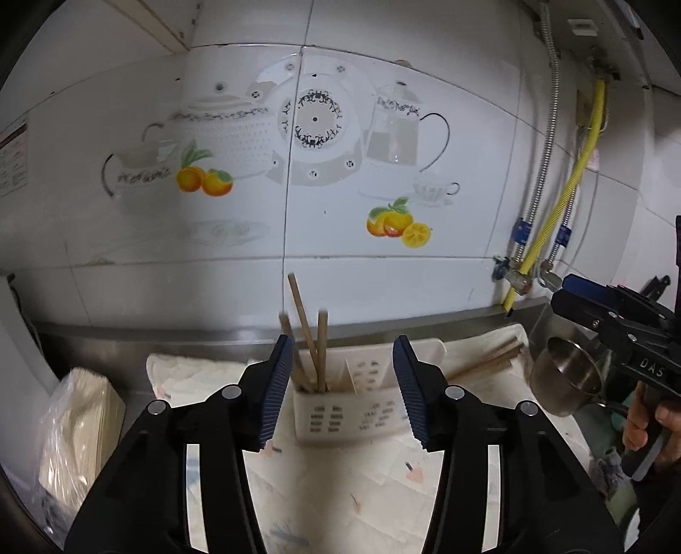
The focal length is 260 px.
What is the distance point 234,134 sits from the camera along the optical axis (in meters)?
0.213

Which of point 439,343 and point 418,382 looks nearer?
point 418,382

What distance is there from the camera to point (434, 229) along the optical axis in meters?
0.332

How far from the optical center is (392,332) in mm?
374

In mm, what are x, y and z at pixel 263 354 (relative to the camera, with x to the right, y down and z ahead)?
(-102, 101, 316)

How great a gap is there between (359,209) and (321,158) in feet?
0.239

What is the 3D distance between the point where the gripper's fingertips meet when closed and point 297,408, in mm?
157

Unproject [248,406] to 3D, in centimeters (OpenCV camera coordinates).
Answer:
(-3.1, 4.3, 7.4)

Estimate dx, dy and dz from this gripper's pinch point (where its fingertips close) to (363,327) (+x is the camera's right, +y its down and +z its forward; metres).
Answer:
(0.030, 0.039, 0.239)

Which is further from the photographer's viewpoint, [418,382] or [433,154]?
[433,154]

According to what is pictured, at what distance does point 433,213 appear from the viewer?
32.0 cm

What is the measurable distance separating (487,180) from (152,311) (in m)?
0.492

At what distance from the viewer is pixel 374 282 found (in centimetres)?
34.8

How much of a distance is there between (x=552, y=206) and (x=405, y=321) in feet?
1.216

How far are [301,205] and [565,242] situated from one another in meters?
0.479

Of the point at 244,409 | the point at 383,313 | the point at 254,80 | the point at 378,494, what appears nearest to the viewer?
the point at 244,409

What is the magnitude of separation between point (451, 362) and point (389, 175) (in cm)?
33.8

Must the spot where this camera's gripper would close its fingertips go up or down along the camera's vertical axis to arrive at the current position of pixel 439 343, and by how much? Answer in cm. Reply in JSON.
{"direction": "down", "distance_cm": 5.0}

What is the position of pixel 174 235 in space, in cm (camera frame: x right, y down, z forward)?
(-18.5, -4.4, 24.3)

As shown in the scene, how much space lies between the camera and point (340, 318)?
0.363 m

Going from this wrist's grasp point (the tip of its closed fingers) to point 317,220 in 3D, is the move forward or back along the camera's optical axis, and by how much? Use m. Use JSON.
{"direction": "forward", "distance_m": 0.153}

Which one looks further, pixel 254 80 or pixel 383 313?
pixel 383 313

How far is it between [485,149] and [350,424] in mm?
391

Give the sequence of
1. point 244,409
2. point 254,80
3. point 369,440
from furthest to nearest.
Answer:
1. point 369,440
2. point 254,80
3. point 244,409

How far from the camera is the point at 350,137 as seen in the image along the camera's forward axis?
0.809 ft

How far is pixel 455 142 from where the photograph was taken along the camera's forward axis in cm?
27.6

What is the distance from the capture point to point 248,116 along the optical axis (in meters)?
0.208
